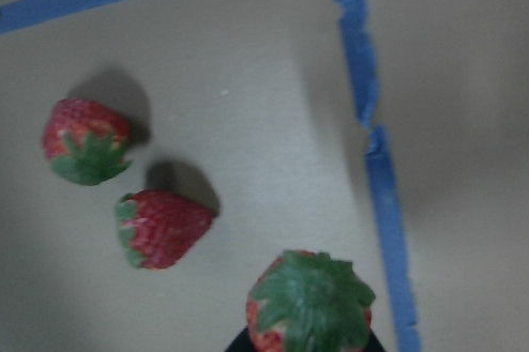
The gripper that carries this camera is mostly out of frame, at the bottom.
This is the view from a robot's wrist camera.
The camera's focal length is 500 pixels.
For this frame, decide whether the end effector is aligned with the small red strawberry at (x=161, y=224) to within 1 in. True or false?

False

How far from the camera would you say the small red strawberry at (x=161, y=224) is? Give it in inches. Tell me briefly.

Estimated at 7.3 in.

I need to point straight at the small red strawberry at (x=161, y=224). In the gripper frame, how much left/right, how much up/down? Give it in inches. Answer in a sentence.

Go 2.0 in left and 1.2 in up.

